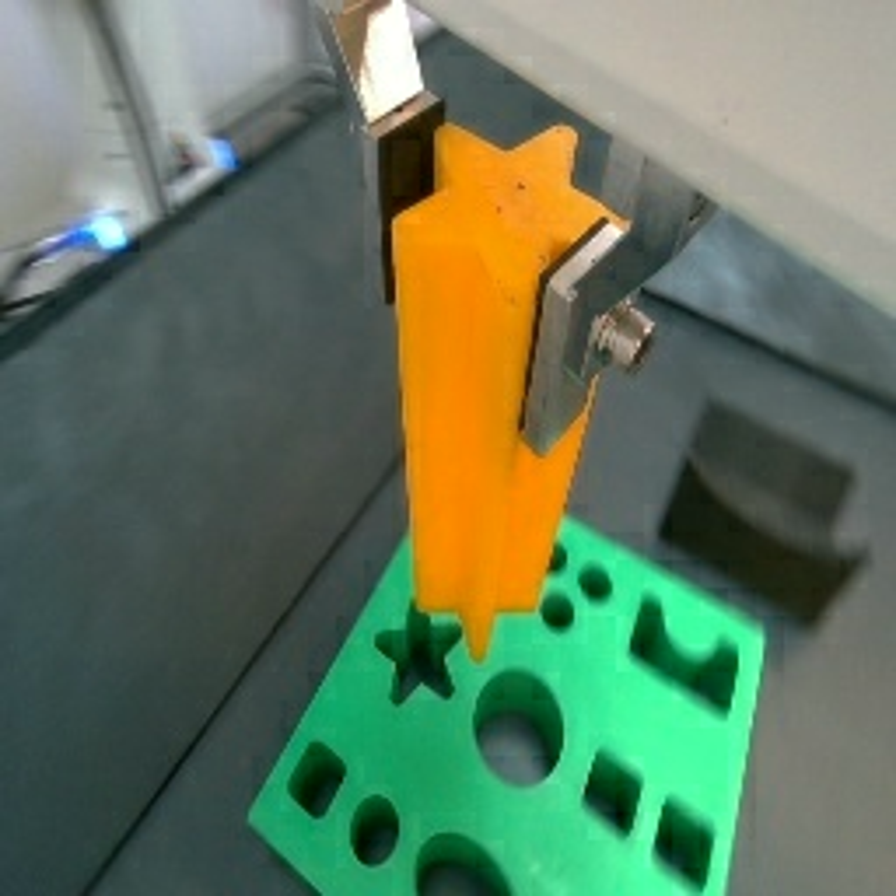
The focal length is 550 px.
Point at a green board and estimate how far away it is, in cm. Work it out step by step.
Position in the image: (628, 701)
Edge pixels: (309, 708), (754, 708)
Size in the image = 754 - 309 = 445 px
Real size ~ 26.4 cm
Depth = focal length * real size / size in the image = 550 * 26.4 / 445 = 32.6 cm
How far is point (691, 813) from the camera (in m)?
0.29
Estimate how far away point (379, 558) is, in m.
0.44
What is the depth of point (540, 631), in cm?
35.0
